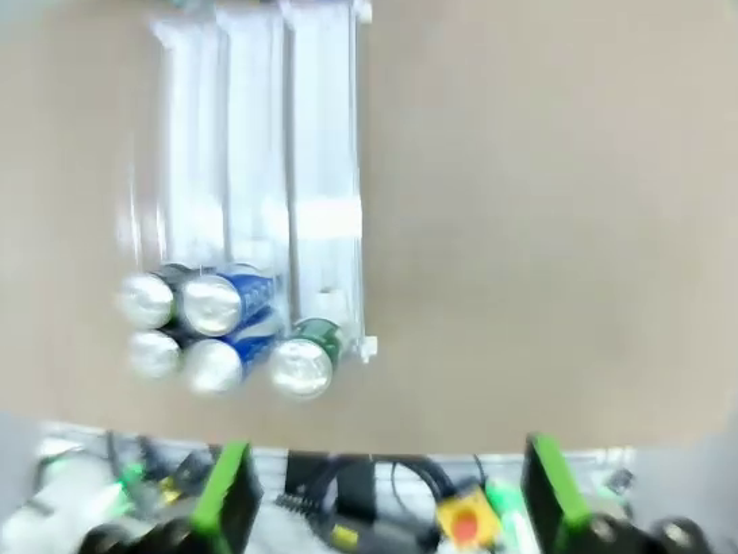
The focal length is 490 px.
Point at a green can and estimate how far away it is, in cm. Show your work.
Location: (302, 362)
Edge pixels: (278, 345), (334, 368)
Apparent size = √((334 − 278)² + (368 − 345)²) = 61 px
Physical size ≈ 4.9 cm
Distance = focal length × physical size ÷ apparent size = 490 × 4.9 ÷ 61 = 39.4 cm
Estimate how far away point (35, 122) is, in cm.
49.9
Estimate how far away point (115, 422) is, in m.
0.57
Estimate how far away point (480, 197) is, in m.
0.50
